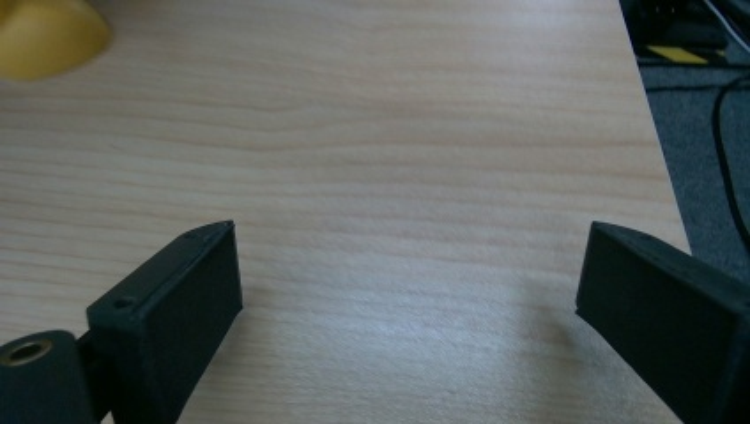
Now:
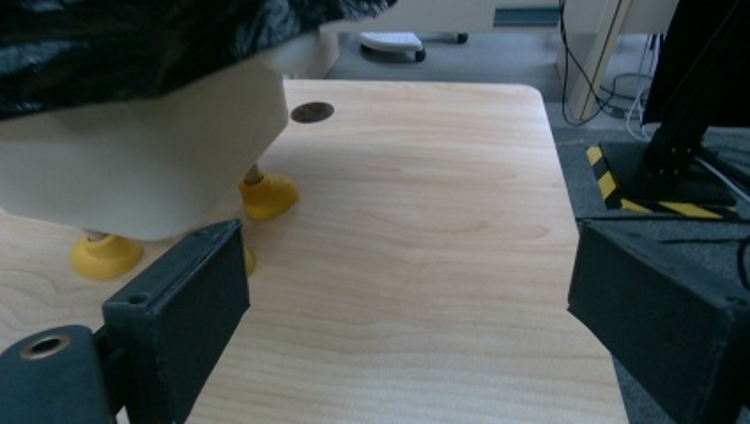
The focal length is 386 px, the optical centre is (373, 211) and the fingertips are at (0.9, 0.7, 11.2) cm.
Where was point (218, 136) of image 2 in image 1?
out of view
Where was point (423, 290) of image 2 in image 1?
[378, 63]
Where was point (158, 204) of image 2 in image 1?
out of view
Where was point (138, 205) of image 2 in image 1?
out of view
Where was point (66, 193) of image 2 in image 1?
out of view
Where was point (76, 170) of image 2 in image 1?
out of view
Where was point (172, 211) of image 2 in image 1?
out of view
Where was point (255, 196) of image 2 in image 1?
out of view
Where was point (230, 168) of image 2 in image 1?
out of view
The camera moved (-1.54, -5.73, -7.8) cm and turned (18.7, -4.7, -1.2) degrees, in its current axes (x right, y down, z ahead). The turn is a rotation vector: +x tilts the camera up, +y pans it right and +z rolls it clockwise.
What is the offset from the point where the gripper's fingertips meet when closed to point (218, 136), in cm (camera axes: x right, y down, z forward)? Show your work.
Same point in image 1: out of view, so can't triangulate
Estimated depth ≈ 20.7 cm
Right of the camera = (x − centre x) × depth ÷ focal length = (218 − 373) × 20.7 ÷ 386 = -8.3 cm
Down from the camera = (y − centre y) × depth ÷ focal length = (136 − 211) × 20.7 ÷ 386 = -4.0 cm
Offset = (right, down, depth) − fingertips = (-8.3, -4.0, 20.7) − (0.9, 0.7, 11.2) = (-9.2, -4.7, 9.5) cm
Between the fingers? no
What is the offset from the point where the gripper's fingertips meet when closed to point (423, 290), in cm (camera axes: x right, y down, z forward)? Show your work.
Same point in image 1: (378, 63)
Lens distortion: small
Corrected for the turn = (378, 63) rotated by (-18.7, 4.7, 1.2) degrees = (410, 196)
Parallax in y = 196 − 290 = -94 px
Pixels from centre = 196 − 211 = -15 px
Depth = (focal length × move down − pixels from centre × move ahead) ÷ parallax = (386 × (-5.73) − (-15) × (-7.8)) ÷ (-94) = (-2211.78 − 117) ÷ (-94) = -2328.78 ÷ (-94) = 24.8 cm
Right of the camera = (x − centre x) × depth ÷ focal length = (423 − 373) × 24.8 ÷ 386 = 3.2 cm
Down from the camera = (y − centre y) × depth ÷ focal length = (290 − 211) × 24.8 ÷ 386 = 5.1 cm
Offset = (right, down, depth) − fingertips = (3.2, 5.1, 24.8) − (0.9, 0.7, 11.2) = (2.3, 4.4, 13.6) cm
Between the fingers? no
